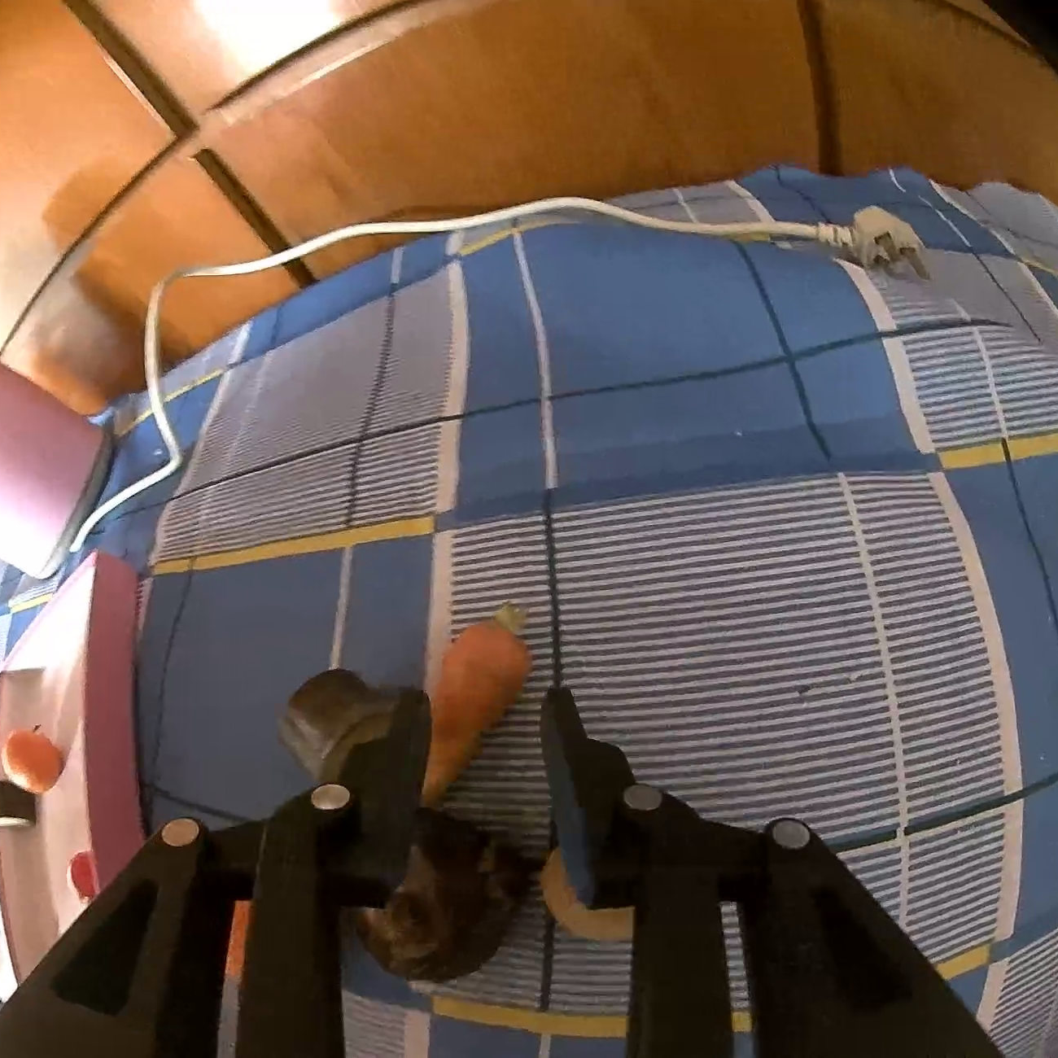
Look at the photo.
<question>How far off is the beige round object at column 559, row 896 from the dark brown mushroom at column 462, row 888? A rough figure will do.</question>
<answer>2 cm</answer>
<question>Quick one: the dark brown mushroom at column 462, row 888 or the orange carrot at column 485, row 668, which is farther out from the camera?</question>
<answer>the orange carrot</answer>
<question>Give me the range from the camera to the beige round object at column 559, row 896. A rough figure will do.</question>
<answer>9 cm</answer>
